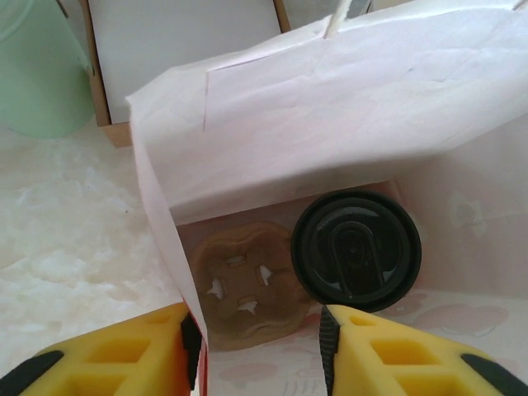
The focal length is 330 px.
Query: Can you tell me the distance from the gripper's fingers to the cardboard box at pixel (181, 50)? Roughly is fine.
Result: Something like 0.33 meters.
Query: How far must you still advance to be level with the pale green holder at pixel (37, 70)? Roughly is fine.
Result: Roughly 0.18 meters.
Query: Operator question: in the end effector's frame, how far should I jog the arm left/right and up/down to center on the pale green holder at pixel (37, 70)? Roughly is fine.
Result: To line the gripper up with the pale green holder at pixel (37, 70) in its own frame, it should move 0.17 meters left and 0.05 meters up.
